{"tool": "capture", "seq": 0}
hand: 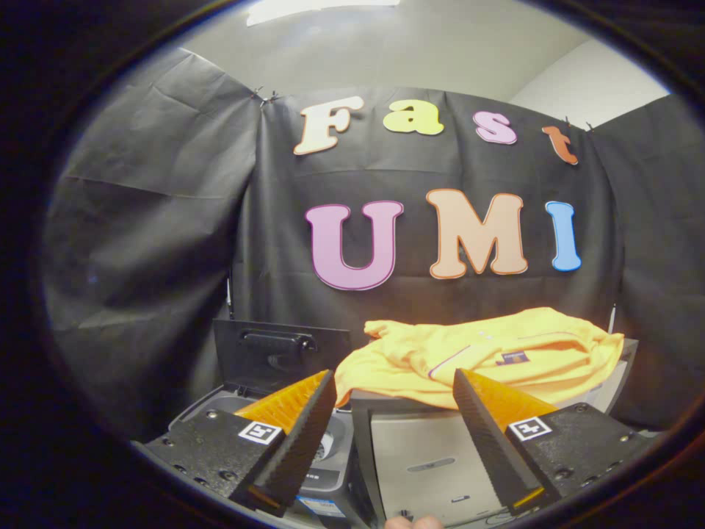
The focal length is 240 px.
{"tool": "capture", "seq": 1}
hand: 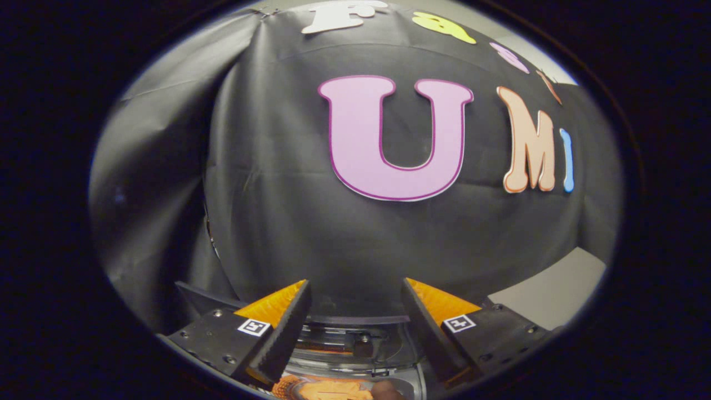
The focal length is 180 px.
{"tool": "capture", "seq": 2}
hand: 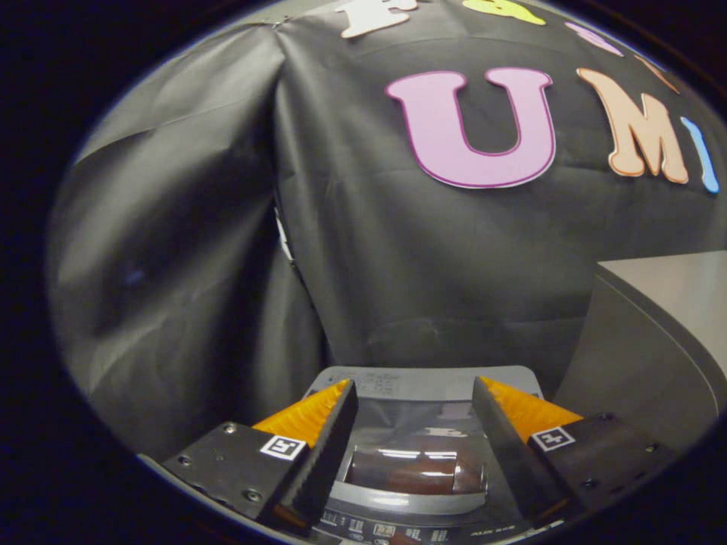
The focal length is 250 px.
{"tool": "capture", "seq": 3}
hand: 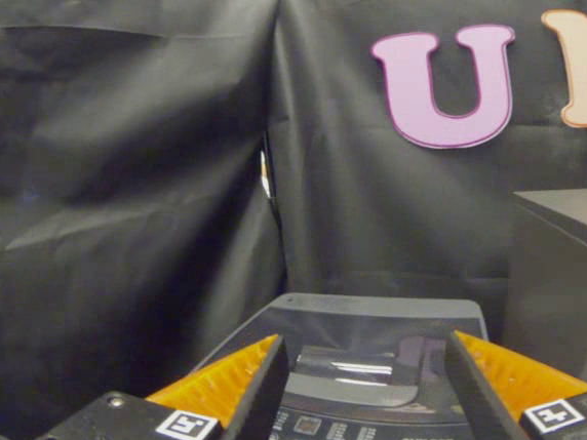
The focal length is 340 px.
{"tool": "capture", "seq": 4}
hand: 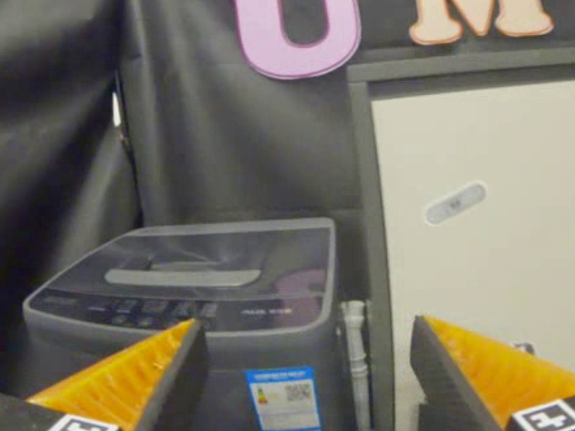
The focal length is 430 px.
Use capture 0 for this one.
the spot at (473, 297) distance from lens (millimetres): 628
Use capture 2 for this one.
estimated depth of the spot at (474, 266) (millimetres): 290
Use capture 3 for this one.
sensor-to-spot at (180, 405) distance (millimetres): 95
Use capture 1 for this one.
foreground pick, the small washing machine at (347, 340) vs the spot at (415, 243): small washing machine at (347, 340)
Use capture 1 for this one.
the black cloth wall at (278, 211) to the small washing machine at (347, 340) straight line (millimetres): 306
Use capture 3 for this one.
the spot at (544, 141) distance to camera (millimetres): 398
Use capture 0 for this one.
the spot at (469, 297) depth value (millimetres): 630
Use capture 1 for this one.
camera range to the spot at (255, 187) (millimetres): 325
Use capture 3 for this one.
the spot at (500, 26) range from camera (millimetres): 374
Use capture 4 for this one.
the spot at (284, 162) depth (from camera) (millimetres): 717
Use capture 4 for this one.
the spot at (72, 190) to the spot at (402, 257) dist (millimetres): 593
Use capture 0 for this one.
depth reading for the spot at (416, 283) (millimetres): 668
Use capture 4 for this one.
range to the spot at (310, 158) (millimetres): 707
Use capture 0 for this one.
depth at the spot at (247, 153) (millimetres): 727
